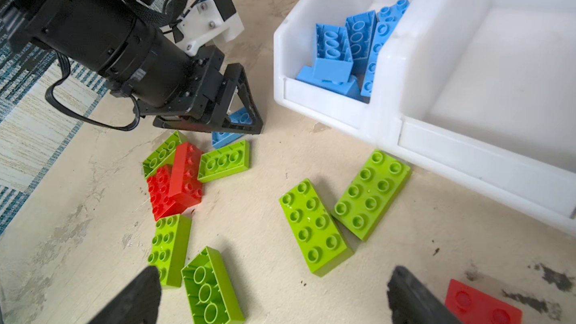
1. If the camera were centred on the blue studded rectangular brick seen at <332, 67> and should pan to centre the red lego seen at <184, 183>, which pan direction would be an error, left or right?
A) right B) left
A
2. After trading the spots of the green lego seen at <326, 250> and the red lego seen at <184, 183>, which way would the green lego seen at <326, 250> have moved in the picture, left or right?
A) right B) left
B
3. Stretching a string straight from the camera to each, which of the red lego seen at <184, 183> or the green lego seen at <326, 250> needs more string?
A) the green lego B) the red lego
B
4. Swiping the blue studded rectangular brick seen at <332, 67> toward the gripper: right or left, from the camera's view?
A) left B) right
A
